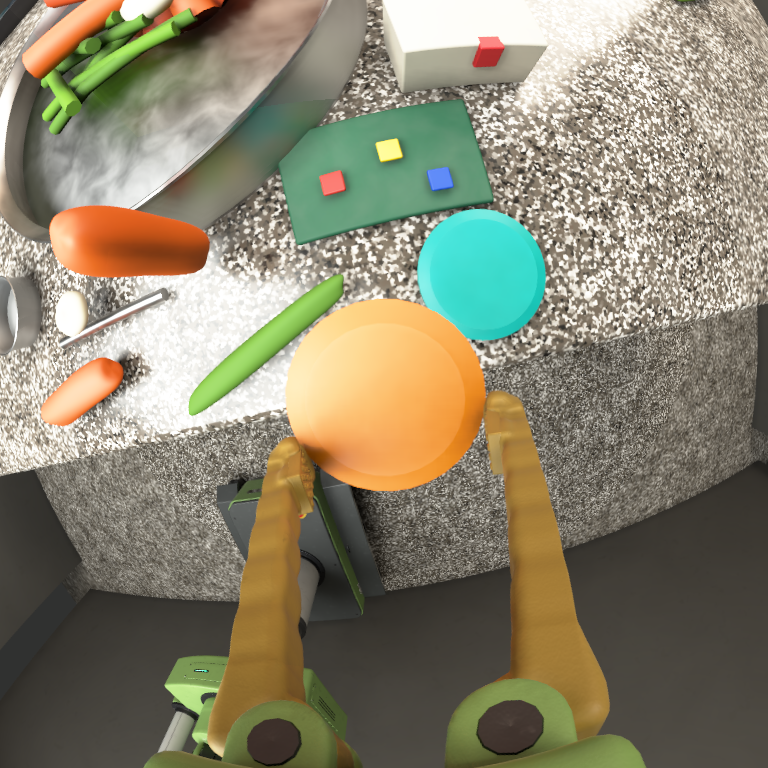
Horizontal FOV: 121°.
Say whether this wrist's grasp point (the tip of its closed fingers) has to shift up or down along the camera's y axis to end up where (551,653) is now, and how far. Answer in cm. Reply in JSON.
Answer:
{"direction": "down", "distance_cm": 1.7}

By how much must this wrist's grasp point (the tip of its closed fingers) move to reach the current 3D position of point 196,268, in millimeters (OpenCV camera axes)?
(-171, -128, 111)

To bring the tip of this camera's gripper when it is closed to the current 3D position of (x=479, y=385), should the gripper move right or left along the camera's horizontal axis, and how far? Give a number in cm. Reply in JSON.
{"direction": "right", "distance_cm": 3.6}

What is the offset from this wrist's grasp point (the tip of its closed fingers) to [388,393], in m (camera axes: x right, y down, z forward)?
(-0.004, -0.022, -0.015)

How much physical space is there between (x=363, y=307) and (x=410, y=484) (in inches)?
3.34

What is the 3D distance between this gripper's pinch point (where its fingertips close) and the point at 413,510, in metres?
1.236

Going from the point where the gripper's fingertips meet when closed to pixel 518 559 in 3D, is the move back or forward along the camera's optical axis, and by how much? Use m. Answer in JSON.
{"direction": "back", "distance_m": 0.102}

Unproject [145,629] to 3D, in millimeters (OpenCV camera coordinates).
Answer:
(-1218, 1254, 1283)

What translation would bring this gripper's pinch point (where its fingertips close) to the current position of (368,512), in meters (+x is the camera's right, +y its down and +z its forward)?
(-0.064, 0.460, 1.152)

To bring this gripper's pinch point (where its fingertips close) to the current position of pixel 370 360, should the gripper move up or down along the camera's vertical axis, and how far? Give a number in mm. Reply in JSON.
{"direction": "up", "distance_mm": 36}

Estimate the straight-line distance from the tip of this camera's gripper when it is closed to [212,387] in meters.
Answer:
0.241

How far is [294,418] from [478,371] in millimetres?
85

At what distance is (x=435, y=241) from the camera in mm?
323

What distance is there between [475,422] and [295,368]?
8.4cm

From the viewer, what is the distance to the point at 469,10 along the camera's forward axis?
20.0 centimetres

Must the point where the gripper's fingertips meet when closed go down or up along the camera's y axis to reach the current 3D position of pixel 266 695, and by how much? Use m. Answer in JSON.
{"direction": "down", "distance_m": 0.029}

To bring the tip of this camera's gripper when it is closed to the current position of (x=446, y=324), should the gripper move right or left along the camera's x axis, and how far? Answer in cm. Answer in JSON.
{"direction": "right", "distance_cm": 2.1}

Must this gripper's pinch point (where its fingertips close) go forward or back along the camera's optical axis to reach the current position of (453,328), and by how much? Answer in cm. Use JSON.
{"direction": "back", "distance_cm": 2.0}

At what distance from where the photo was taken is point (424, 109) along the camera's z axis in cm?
29.0

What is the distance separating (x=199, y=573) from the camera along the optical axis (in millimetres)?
1455
